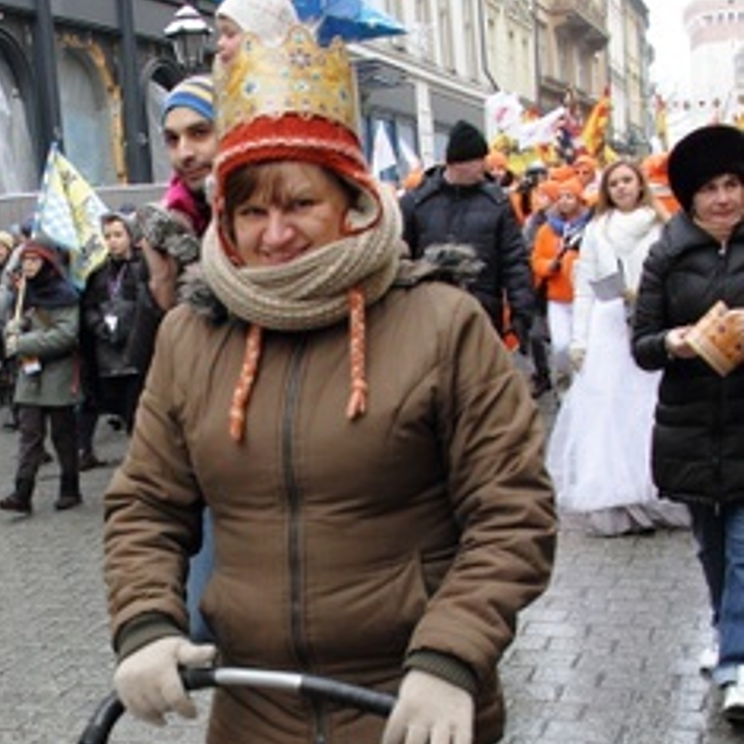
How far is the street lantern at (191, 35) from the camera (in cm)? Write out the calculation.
Edges: (179, 7), (207, 72)
Physical span ≈ 39.8 cm
Apparent span = √((207 − 179)² + (72 − 7)²) = 71 px
Focal length ≈ 1510 px
Depth = focal length × physical span ÷ apparent span = 1510 × 39.8 ÷ 71 = 846.5 cm
